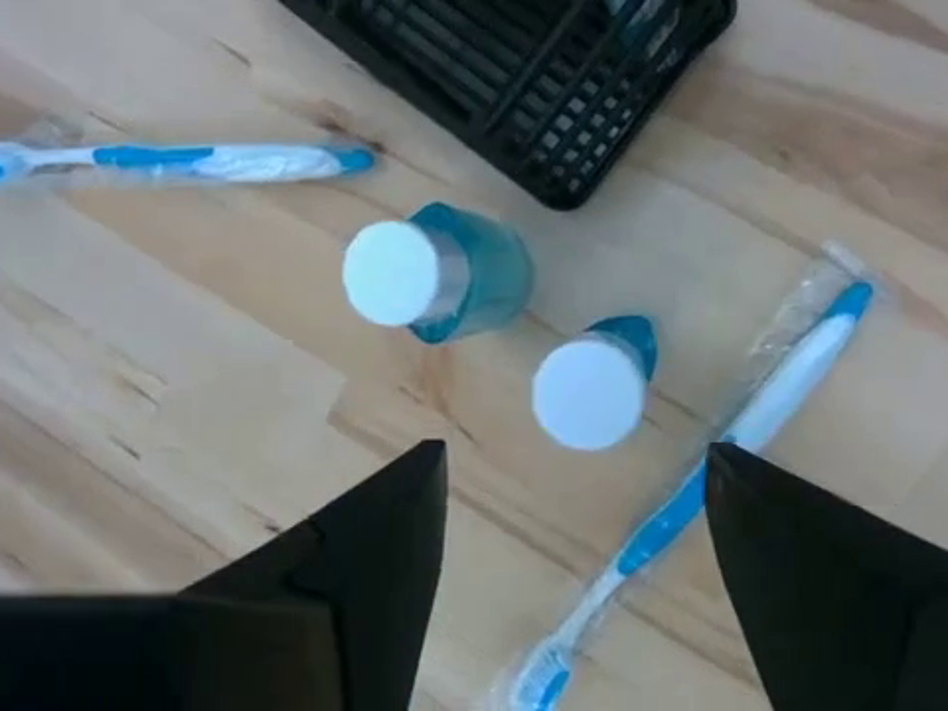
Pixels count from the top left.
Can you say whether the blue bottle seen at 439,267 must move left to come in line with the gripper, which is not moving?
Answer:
No
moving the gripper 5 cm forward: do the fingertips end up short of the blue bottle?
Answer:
No
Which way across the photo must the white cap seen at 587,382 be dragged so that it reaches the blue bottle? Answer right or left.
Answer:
Left
